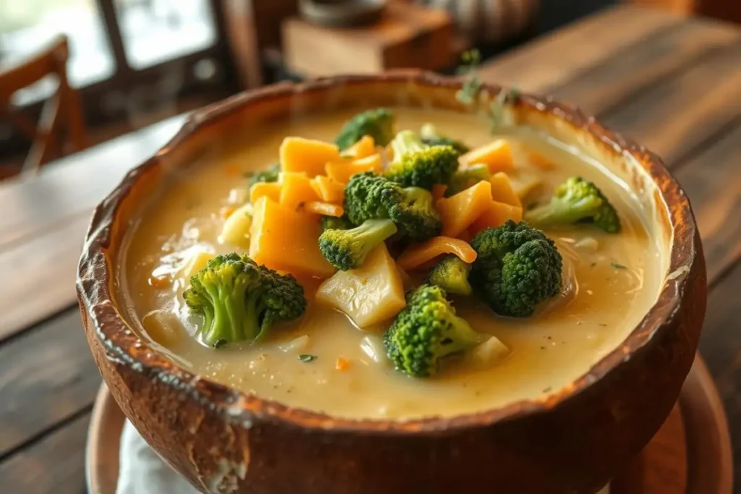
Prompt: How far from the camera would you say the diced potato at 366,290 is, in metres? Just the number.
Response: 0.351

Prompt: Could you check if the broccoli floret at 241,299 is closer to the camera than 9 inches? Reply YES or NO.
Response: NO

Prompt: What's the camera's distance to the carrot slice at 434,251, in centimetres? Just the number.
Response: 35.4

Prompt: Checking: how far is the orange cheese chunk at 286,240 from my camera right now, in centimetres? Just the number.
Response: 36.3

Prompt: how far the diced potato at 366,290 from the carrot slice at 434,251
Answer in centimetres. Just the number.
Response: 2.4

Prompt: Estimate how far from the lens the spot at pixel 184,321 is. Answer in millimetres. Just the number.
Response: 360

